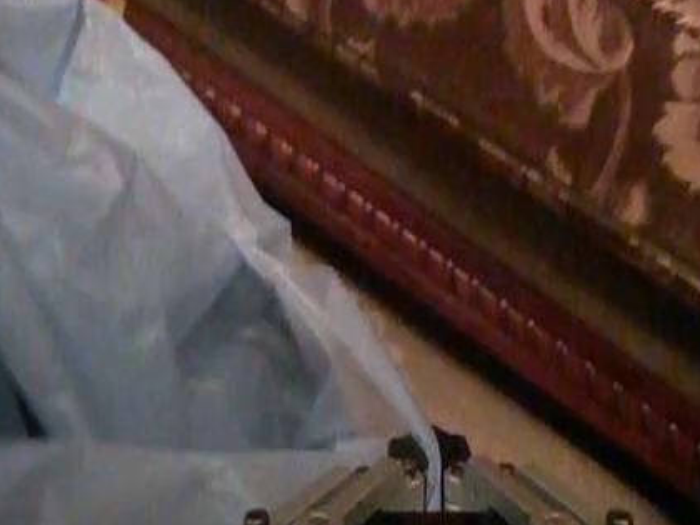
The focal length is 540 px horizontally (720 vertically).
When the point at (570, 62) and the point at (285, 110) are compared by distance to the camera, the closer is the point at (570, 62).
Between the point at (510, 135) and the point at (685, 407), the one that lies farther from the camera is the point at (685, 407).
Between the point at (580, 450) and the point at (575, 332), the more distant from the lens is the point at (580, 450).
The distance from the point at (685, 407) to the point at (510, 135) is 36.6 cm.
